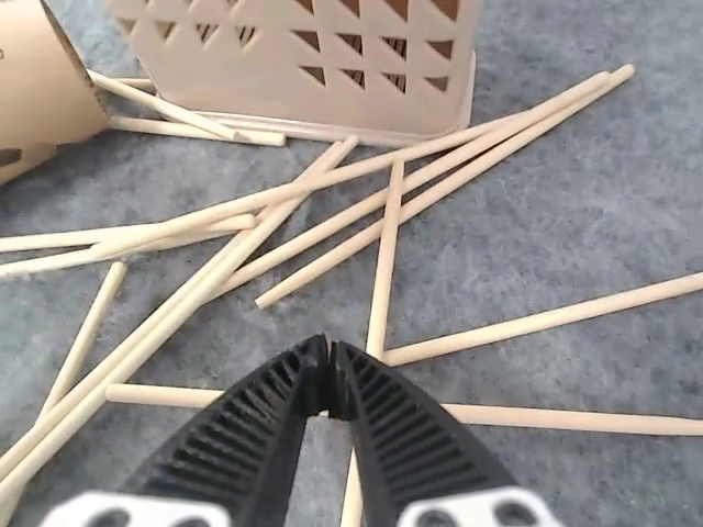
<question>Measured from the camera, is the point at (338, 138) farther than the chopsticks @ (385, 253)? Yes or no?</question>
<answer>yes</answer>
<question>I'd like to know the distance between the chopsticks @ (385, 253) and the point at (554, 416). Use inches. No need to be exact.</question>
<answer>approx. 3 inches</answer>
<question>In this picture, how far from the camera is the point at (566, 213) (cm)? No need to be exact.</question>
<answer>approx. 20 centimeters</answer>
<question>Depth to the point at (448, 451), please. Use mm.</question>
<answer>approx. 90 millimeters</answer>
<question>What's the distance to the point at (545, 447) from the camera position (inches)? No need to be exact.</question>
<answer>approx. 6 inches</answer>
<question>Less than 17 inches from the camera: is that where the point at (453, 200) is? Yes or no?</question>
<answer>yes</answer>
